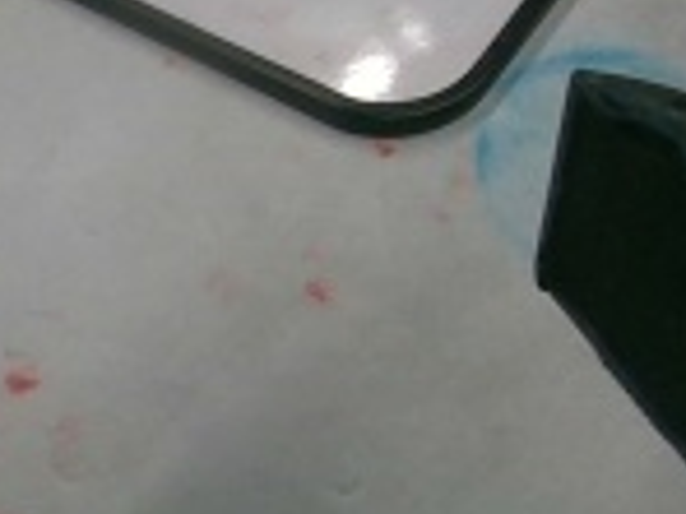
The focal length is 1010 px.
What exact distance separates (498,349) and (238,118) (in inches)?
2.24

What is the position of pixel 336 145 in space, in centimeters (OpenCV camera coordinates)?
(-0.2, -1.8, 16.8)

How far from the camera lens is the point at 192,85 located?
17.3 cm

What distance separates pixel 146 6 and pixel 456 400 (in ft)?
0.291

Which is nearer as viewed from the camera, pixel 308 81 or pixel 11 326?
pixel 11 326

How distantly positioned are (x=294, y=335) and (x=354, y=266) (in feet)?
0.049

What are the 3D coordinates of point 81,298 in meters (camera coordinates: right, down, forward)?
(-0.040, 0.006, 0.151)

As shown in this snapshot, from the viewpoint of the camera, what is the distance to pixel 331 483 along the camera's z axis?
0.138 metres

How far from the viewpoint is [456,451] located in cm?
14.2

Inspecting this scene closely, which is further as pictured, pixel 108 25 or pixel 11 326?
pixel 108 25

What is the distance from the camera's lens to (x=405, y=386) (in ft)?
0.480

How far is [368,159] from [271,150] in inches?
0.62

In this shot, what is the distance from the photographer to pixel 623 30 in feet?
0.603

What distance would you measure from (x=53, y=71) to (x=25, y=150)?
0.059 feet

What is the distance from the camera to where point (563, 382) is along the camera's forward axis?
0.148 metres

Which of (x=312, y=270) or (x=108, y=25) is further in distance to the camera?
(x=108, y=25)

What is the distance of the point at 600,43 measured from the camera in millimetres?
182

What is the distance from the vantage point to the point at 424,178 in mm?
166

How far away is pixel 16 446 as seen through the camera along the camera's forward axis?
0.137 meters

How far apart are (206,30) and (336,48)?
23 millimetres

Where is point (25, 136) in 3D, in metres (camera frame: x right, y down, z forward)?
(-0.054, -0.021, 0.167)
